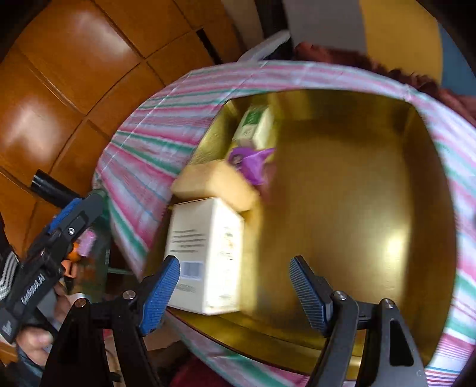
1. Does the white carton measure less than 4 centimeters from side to side?
no
2. Tell which is farther away: the gold tray or the white carton.
the gold tray
3. Give me the direct distance from the gold tray at (342, 190) to the white carton at (208, 253). A rough figure will do.
about 15 centimeters
